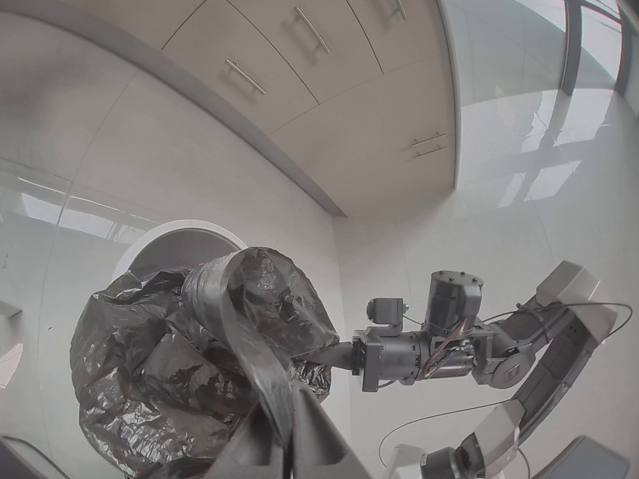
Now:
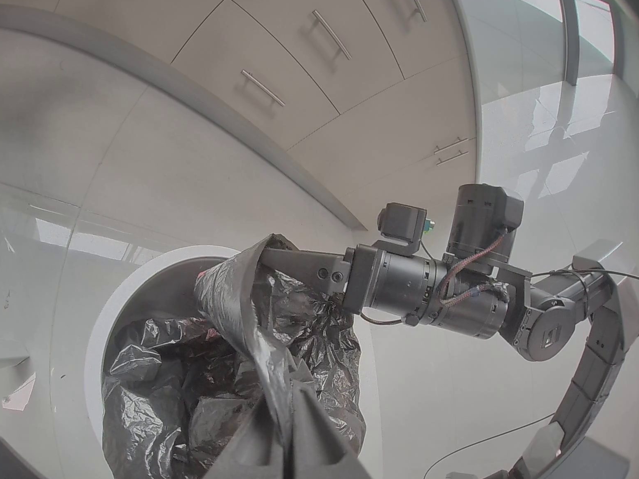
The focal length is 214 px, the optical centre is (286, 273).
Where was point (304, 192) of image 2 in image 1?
[285, 176]
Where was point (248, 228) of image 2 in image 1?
[225, 206]
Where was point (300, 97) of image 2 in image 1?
[281, 85]
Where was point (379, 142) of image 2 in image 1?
[358, 131]
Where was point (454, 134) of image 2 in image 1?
[432, 128]
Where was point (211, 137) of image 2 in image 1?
[196, 119]
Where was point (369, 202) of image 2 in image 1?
[348, 191]
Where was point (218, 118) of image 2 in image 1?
[203, 101]
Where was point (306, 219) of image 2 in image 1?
[285, 202]
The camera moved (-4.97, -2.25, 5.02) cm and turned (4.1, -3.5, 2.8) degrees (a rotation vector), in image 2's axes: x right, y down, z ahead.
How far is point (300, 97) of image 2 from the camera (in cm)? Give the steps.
Same point in image 1: (281, 85)
Lens distortion: too large to triangulate
Estimated depth ≈ 50.0 cm
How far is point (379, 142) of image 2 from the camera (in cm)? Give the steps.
Same point in image 1: (358, 131)
Lens distortion: too large to triangulate
Estimated depth ≈ 65.2 cm
